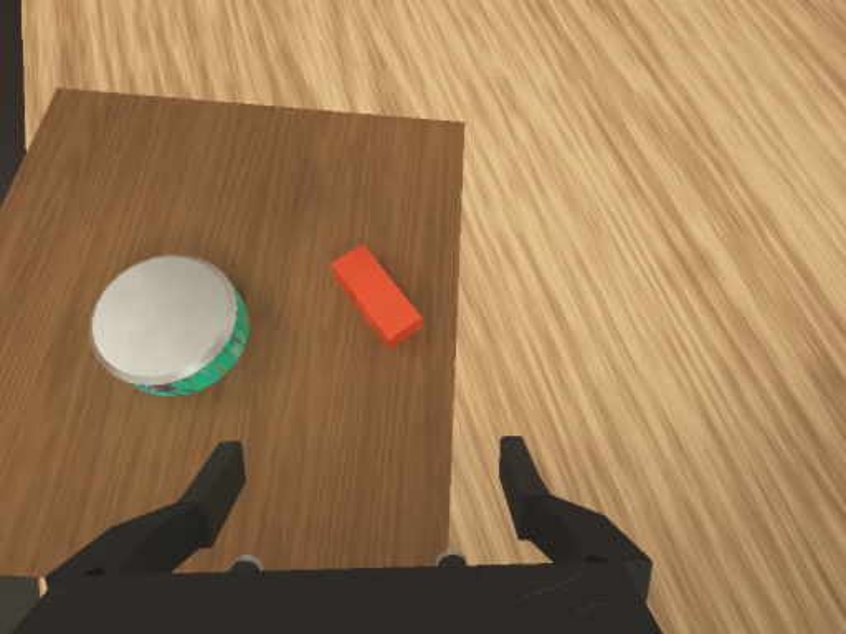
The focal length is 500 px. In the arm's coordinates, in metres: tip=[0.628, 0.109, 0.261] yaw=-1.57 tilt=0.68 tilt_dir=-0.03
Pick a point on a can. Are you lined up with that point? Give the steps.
Can: pixel (169, 326)
Where the gripper would land if it went straight down: (385, 492)
Error right in the picture ~ -0.127 m
Error up in the picture ~ 0.092 m
Picture right, in the arm's axes = (cos(yaw), sin(yaw)) = (cos(-1.57), sin(-1.57)) = (0.001, -1.000)
Picture up, in the arm's axes = (-sin(yaw), cos(yaw)) = (1.000, 0.001)
Move = error right * picture right + error up * picture up = -0.127 * (0.001, -1.000) + 0.092 * (1.000, 0.001) = (0.092, 0.127) m
New position = tip + move = (0.628, 0.109) + (0.092, 0.127) = (0.720, 0.236) m
Length of the move = sqrt(0.092**2 + 0.127**2) = 0.157 m
Lined up (within 0.02 m)? 0.157 >= 0.02, so no
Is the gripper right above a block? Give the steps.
Block: pixel (377, 296)
Where the gripper would land if it went straight down: (385, 492)
Error right in the picture ~ -0.006 m
Error up in the picture ~ 0.119 m
Picture right, in the arm's axes = (cos(yaw), sin(yaw)) = (cos(-1.57), sin(-1.57)) = (0.001, -1.000)
Picture up, in the arm's axes = (-sin(yaw), cos(yaw)) = (1.000, 0.001)
Move = error right * picture right + error up * picture up = -0.006 * (0.001, -1.000) + 0.119 * (1.000, 0.001) = (0.119, 0.006) m
New position = tip + move = (0.628, 0.109) + (0.119, 0.006) = (0.747, 0.115) m
Length of the move = sqrt(0.119**2 + 0.006**2) = 0.119 m
Lined up (within 0.02 m)? 0.119 >= 0.02, so no
